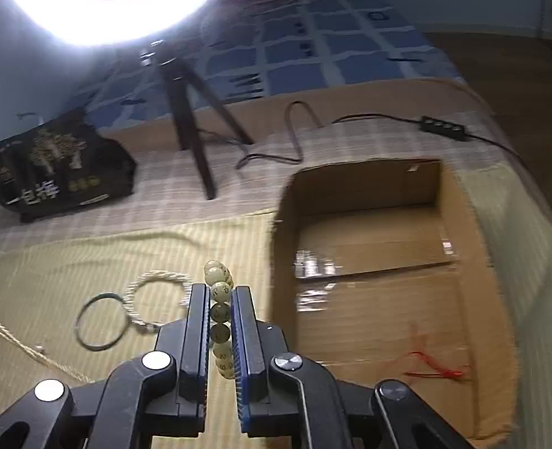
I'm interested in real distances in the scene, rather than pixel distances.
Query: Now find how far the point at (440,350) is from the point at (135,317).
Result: I get 29.2 cm.
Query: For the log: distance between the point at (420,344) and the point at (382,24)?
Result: Close to 82.0 cm.
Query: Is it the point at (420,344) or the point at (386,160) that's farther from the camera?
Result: The point at (386,160).
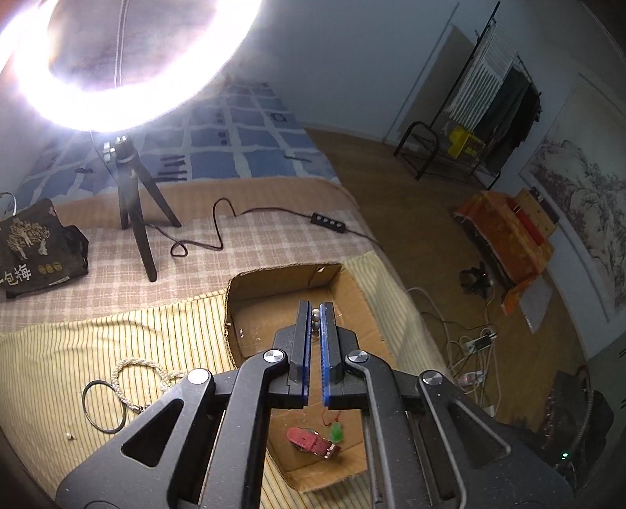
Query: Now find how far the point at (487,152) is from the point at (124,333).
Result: I get 271.5 cm.
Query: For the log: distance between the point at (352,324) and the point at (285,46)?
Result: Close to 151.2 cm.
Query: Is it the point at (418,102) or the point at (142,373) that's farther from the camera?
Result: The point at (418,102).
